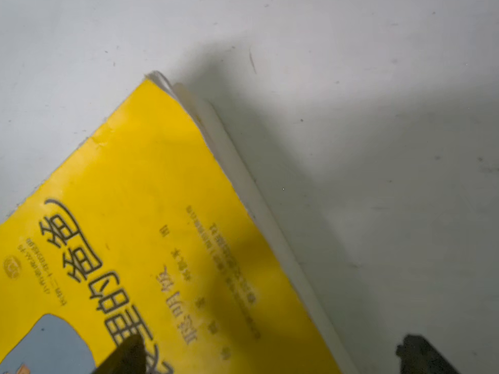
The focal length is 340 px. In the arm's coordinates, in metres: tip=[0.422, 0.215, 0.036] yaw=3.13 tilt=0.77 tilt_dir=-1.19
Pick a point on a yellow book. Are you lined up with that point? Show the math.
Yellow book: pixel (142, 245)
Going straight down, the gripper lands at: (280, 344)
Offset right in the picture ≈ -0.051 m
Offset up in the picture ≈ 0.026 m
Picture right, in the arm's axes = (cos(yaw), sin(yaw)) = (cos(3.13), sin(3.13)) = (-1.000, 0.012)
Picture up, in the arm's axes = (-sin(yaw), cos(yaw)) = (-0.012, -1.000)
Move = offset right · picture right + offset up · picture up = -0.051 · (-1.000, 0.012) + 0.026 · (-0.012, -1.000) = (0.051, -0.027) m
New position = tip + move = (0.422, 0.215) + (0.051, -0.027) = (0.473, 0.188) m
Length of the move = √(0.051² + (-0.027)²) = 0.058 m
Lined up (within 0.02 m)? 0.058 ≥ 0.02, so no
